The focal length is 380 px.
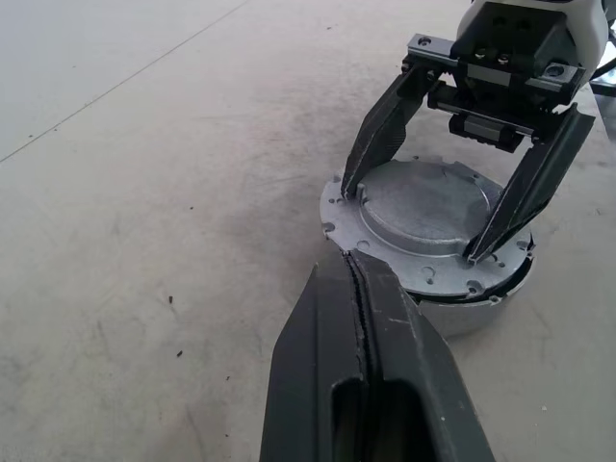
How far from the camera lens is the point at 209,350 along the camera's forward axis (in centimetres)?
16.1

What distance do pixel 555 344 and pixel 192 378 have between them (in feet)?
0.527

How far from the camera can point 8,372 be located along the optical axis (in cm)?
15.6

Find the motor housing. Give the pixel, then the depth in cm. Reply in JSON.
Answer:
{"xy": [471, 313], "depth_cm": 15.4}

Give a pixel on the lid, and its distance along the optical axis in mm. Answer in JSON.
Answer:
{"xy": [423, 208], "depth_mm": 171}

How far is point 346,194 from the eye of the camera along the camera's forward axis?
182 mm

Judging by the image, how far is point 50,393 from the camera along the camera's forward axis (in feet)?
0.494

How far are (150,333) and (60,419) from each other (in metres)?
0.044

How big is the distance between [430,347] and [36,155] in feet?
0.935

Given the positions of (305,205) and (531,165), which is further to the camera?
(305,205)

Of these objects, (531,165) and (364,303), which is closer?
(364,303)

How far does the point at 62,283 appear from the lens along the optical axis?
18.6 centimetres

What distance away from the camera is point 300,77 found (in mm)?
320

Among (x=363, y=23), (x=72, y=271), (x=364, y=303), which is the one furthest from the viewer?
(x=363, y=23)

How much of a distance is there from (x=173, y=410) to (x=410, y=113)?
0.172 m

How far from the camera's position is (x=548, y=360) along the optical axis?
16.4 centimetres

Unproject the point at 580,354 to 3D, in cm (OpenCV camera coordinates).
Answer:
(12.1, 5.4, 16.7)

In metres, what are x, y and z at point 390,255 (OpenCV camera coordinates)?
(0.034, 0.009, 0.160)

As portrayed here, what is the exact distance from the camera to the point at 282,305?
179 millimetres
